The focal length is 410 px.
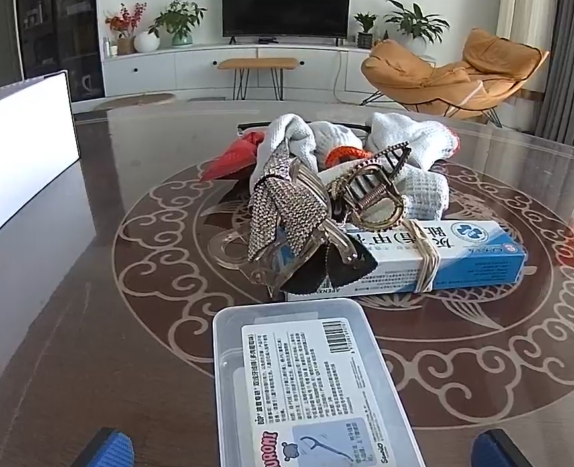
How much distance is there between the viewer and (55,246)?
261 mm

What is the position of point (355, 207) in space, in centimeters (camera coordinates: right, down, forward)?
(3.3, -1.3, 19.3)

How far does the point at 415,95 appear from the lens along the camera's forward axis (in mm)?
1682

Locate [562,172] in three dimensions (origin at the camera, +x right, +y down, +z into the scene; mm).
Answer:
(328, -90, 402)

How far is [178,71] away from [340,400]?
299.0 cm

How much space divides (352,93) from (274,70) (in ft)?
1.798

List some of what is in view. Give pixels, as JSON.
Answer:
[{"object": "clear plastic box", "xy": [316, 440]}]

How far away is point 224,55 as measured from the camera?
2.622m

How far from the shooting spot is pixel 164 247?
251 millimetres

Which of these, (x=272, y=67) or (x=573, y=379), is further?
(x=272, y=67)

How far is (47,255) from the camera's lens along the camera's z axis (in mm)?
250

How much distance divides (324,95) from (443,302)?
8.652ft

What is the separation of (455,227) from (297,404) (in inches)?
5.78

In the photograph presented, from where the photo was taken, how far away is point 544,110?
2204 mm

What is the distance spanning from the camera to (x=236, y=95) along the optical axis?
273.4 cm

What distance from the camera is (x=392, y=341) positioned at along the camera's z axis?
169 mm

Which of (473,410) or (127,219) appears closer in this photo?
(473,410)

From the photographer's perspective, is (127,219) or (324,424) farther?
(127,219)
